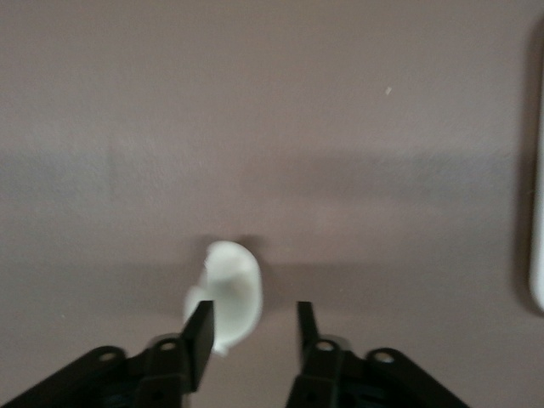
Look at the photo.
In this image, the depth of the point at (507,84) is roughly 22 cm.
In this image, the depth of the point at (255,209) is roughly 22 cm.
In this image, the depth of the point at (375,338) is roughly 23 cm.
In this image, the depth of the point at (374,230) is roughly 22 cm.
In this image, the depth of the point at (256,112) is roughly 21 cm.
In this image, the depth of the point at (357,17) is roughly 21 cm.
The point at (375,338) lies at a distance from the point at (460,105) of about 17 cm.
